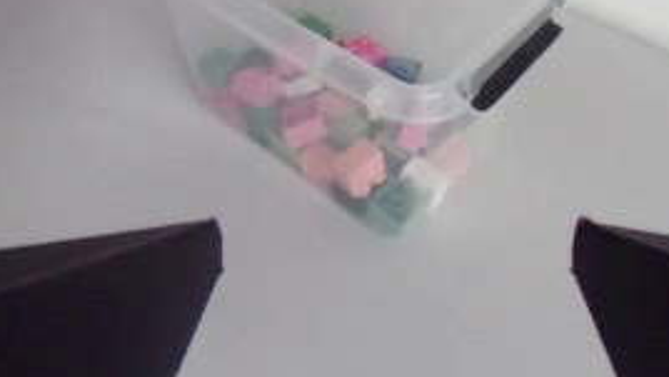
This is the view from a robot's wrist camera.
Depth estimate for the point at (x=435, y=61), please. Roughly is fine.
47 centimetres.
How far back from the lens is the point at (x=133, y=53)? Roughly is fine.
56 centimetres.
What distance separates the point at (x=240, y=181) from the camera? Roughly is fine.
46 centimetres.
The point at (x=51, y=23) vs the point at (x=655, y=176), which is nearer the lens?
The point at (x=655, y=176).
